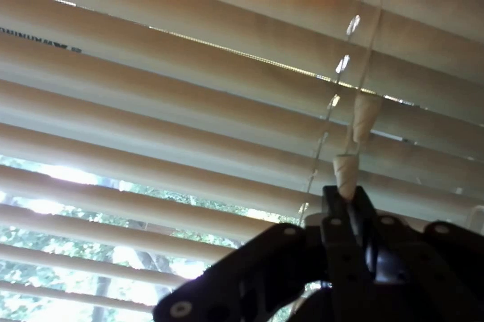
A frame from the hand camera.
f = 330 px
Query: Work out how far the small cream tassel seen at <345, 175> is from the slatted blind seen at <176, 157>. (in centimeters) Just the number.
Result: 8.8
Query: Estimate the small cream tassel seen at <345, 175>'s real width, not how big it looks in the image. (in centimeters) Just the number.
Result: 1.1
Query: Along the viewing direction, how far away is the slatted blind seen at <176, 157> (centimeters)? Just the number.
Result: 17.4
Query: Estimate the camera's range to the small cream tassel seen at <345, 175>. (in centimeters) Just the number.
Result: 15.9
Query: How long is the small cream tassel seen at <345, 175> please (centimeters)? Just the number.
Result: 2.3
